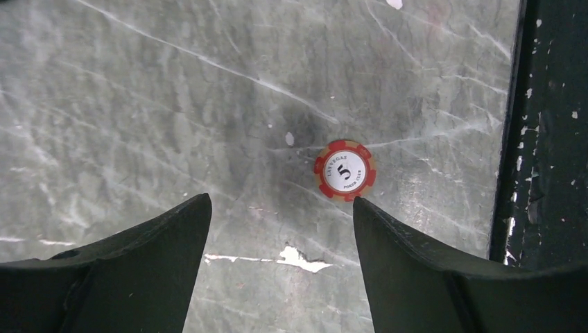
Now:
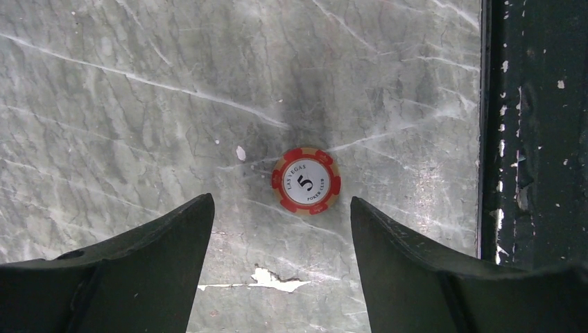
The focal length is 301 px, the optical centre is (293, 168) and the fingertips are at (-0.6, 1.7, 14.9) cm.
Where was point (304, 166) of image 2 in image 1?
[345, 157]
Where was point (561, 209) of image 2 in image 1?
[566, 224]
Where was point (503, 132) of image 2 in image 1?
[522, 149]
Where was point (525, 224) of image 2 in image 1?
[532, 234]
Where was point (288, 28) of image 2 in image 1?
[348, 36]
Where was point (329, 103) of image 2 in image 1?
[374, 105]
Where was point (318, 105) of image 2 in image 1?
[364, 106]
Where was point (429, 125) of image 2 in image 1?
[458, 135]
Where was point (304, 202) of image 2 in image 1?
[340, 189]
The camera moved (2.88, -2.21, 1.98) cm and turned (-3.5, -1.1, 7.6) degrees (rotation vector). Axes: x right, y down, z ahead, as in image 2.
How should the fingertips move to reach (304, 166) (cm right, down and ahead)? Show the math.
Match in image 1: (345, 157)
Lens distortion: small
Corrected for the turn = (345, 157) rotated by (3.5, 1.1, -7.6) degrees = (348, 131)
Shift in x = 348 − 304 = 44 px
Pixels from centre = 348 − 293 = 55 px
Depth = (focal length × move right − pixels from centre × move ahead) ÷ shift = (301 × 2.88 − 55 × 1.98) ÷ 44 = (866.88 − 108.9) ÷ 44 = 757.98 ÷ 44 = 17.2 cm
Right of the camera = (x − centre x) × depth ÷ focal length = (304 − 293) × 17.2 ÷ 301 = 0.6 cm
Down from the camera = (y − centre y) × depth ÷ focal length = (166 − 168) × 17.2 ÷ 301 = -0.1 cm
From the fingertips = (right, down, depth) − fingertips = (0.6, -0.1, 17.2) − (-0.6, 1.7, 14.9) = (1.2, -1.8, 2.3) cm
Between the fingers? no
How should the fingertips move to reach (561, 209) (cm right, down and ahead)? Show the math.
Match in image 1: (566, 224)
Lens distortion: small
Corrected for the turn = (566, 224) rotated by (3.5, 1.1, -7.6) degrees = (579, 169)
Shift in y = 169 − 209 = -40 px
Pixels from centre = 169 − 168 = 1 px
Depth = (focal length × move down − pixels from centre × move ahead) ÷ shift = (301 × (-2.21) − 1 × 1.98) ÷ (-40) = (-665.21 − 1.98) ÷ (-40) = -667.19 ÷ (-40) = 16.7 cm
Right of the camera ≈ 15.2 cm
Down from the camera ≈ 2.3 cm
From the fingertips = (right, down, depth) − fingertips = (15.2, 2.3, 16.7) − (-0.6, 1.7, 14.9) = (15.8, 0.6, 1.8) cm
Between the fingers? no
